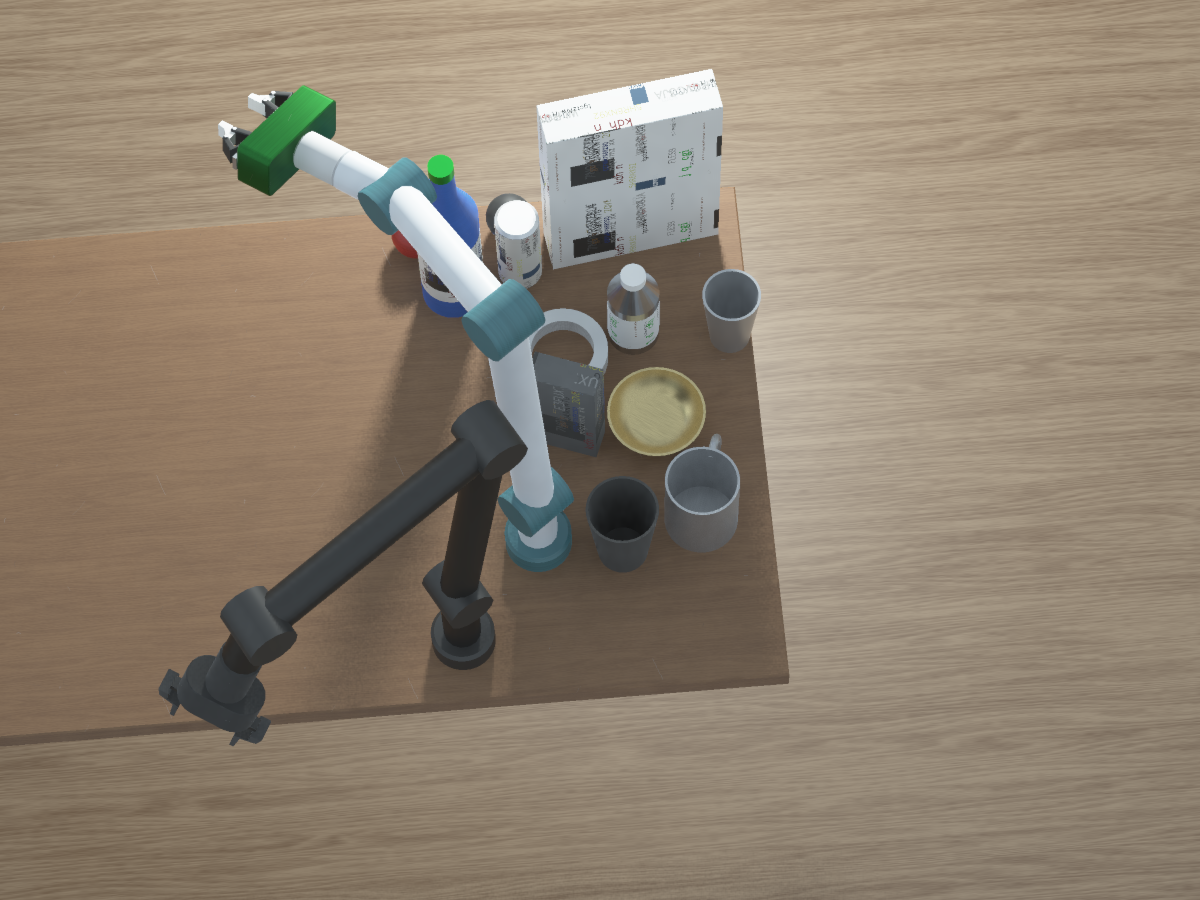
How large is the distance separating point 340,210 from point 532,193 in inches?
11.10

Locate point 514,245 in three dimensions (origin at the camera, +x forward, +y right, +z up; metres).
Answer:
(4.063, -0.101, 0.242)

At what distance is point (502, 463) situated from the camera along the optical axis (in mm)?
3543

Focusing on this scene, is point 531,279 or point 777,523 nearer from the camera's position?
point 531,279

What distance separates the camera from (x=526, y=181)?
5039 millimetres

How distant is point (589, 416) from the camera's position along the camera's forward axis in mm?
3974

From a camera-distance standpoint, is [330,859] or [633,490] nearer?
[633,490]

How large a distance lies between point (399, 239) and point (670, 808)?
0.940m

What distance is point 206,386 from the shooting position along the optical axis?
4118 millimetres

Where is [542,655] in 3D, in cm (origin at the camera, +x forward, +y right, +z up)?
(396.6, -6.6, -23.7)

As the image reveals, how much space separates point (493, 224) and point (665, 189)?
23.0cm

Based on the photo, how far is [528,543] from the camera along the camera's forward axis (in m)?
3.978

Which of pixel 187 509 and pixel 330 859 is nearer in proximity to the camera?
pixel 187 509

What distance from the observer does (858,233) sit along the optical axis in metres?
4.996

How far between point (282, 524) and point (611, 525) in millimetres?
388

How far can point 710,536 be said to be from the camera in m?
3.979

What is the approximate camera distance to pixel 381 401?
410.7cm
